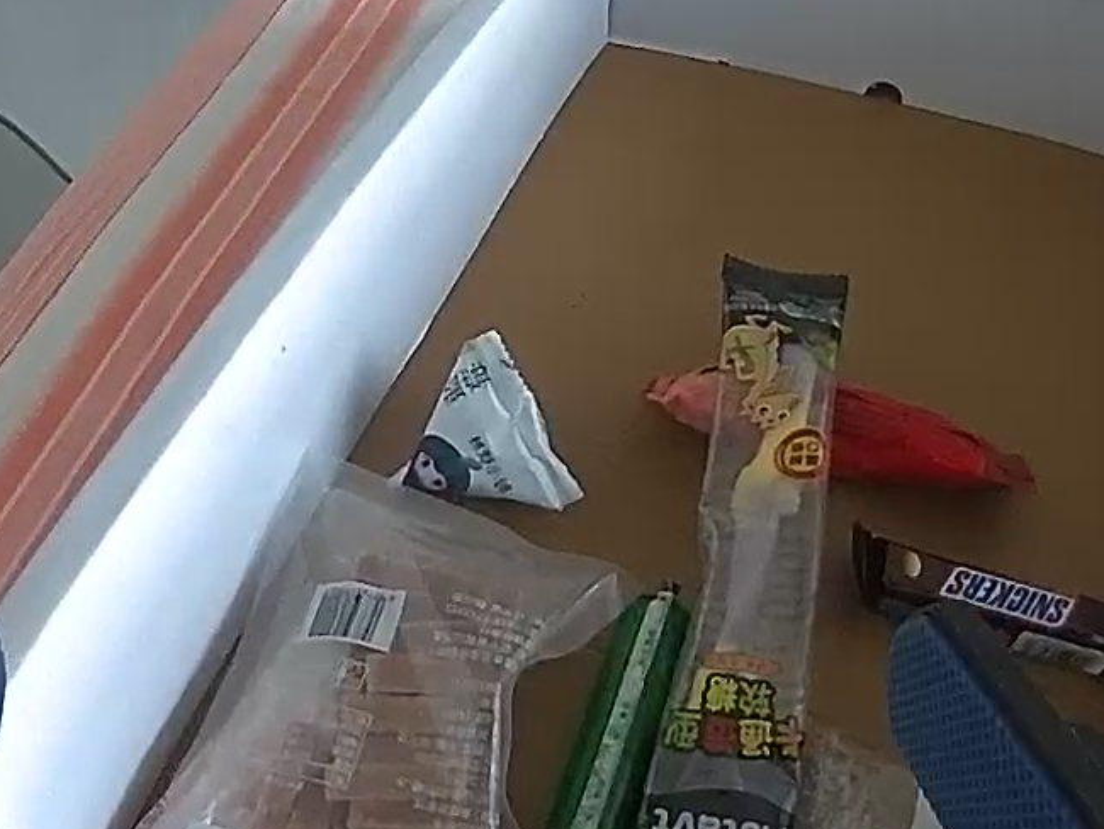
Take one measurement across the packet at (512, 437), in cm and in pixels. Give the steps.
Physical span ≈ 3.9 cm
Endpoints: (436, 402), (561, 460)
Span in the image = √((561 − 436)² + (460 − 402)²) = 138 px
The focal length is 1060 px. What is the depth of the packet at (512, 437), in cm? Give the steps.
Depth = focal length × physical span ÷ span in the image = 1060 × 3.9 ÷ 138 = 30.0 cm
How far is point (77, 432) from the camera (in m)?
0.339
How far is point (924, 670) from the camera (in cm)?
9.7
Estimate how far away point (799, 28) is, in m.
0.457
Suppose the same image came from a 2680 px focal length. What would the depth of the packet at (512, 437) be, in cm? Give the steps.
Depth = focal length × physical span ÷ span in the image = 2680 × 3.9 ÷ 138 = 75.7 cm
